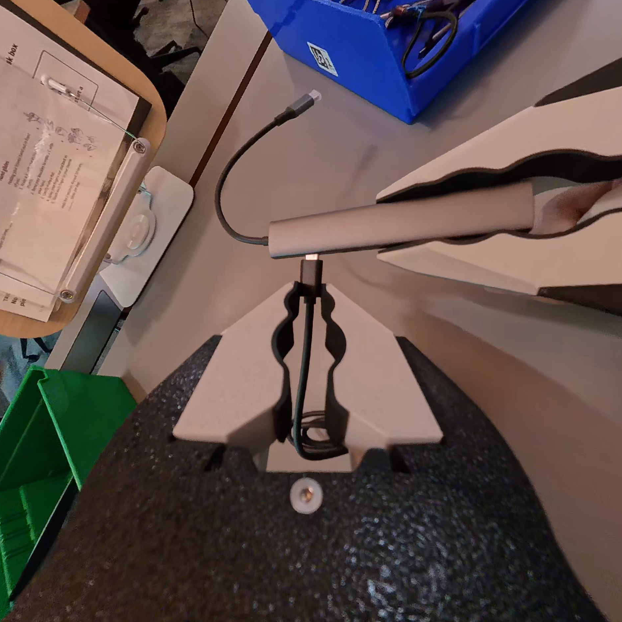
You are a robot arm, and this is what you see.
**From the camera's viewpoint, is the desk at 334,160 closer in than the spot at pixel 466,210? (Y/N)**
N

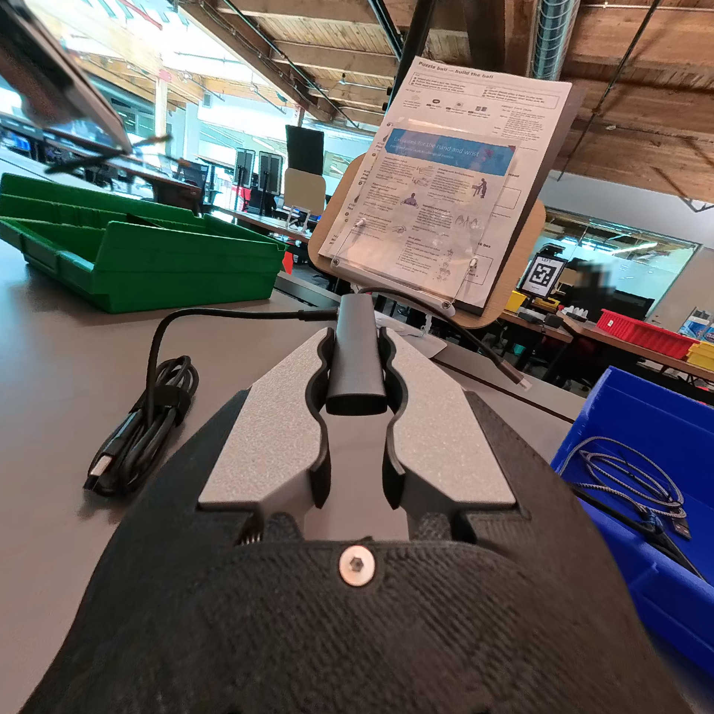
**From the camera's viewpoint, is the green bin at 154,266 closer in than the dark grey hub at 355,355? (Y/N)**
N

